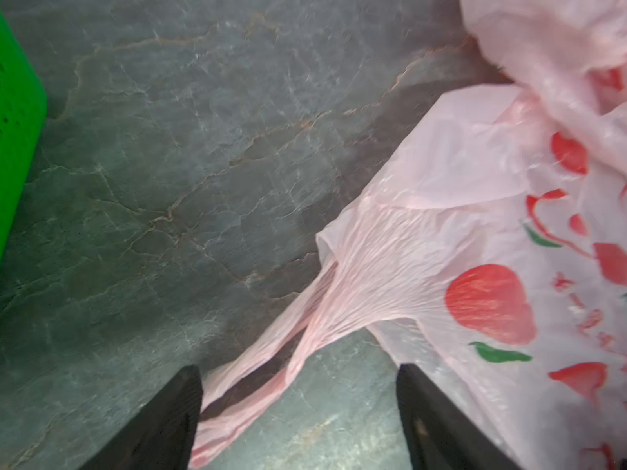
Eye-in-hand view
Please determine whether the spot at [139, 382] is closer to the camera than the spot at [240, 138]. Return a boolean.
True
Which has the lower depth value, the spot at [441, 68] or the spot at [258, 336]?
The spot at [258, 336].
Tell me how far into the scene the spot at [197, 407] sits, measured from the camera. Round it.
9 cm.
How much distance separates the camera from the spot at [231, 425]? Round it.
16 cm.
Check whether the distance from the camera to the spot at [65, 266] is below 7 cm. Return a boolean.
False
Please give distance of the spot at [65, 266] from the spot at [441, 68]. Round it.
34 cm.
